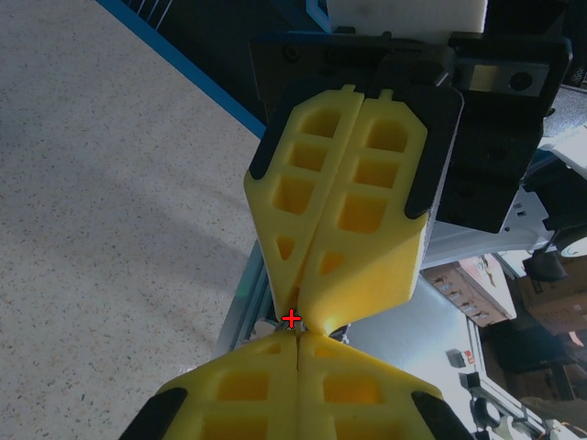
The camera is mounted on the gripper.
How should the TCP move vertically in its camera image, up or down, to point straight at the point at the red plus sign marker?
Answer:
Up.
